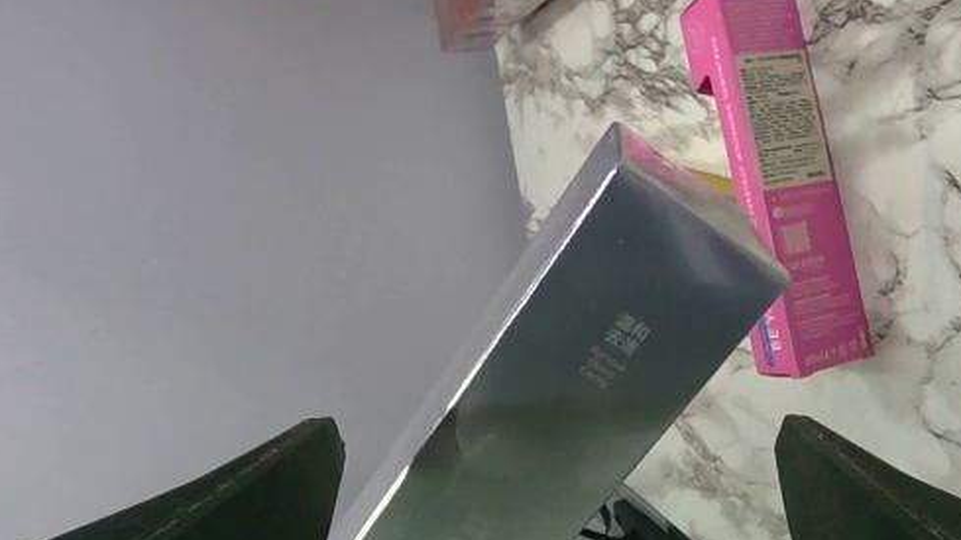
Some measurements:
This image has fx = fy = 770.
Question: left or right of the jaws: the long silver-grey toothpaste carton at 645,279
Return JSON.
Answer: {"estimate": "right"}

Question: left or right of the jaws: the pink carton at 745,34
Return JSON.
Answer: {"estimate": "right"}

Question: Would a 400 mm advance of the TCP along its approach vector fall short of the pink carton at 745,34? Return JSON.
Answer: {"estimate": false}

